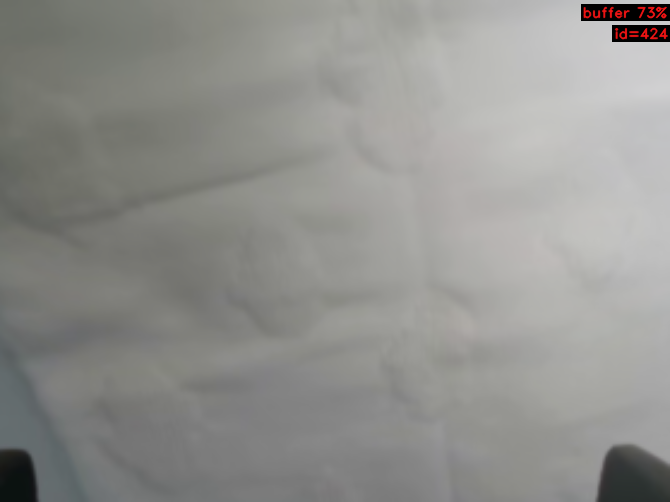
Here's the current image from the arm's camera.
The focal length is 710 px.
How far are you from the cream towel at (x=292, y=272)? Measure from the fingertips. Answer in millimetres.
Approximately 83 millimeters
